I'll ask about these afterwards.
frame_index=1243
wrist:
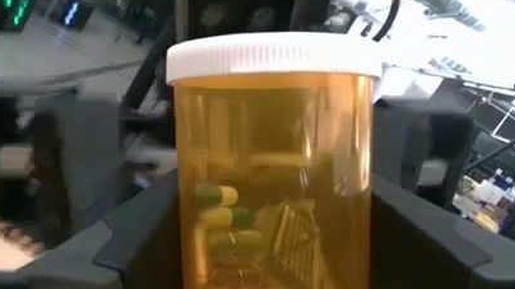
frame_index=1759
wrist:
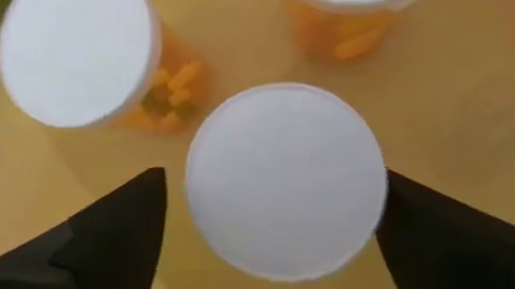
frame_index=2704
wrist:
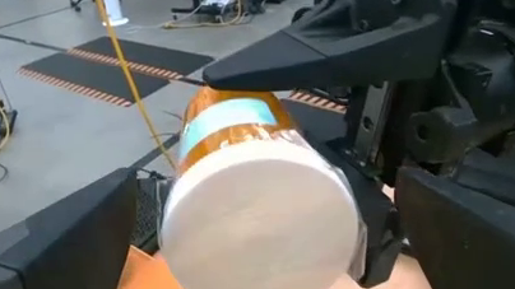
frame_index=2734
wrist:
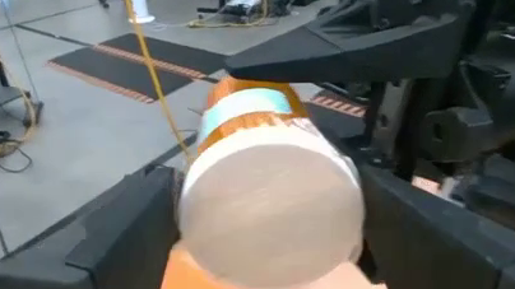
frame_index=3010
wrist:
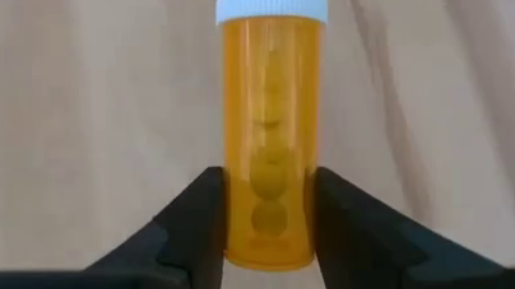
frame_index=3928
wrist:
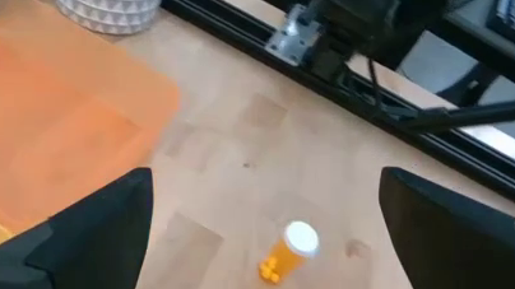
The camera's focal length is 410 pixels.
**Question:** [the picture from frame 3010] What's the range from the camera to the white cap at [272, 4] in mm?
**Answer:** 87mm.

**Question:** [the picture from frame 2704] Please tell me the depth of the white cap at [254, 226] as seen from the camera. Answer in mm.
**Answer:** Estimated at 94mm.

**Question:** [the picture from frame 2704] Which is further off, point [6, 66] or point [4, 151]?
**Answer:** I think point [6, 66].

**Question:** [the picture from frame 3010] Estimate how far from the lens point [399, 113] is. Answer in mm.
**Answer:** Roughly 195mm.

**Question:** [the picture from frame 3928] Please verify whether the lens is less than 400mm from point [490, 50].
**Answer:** no

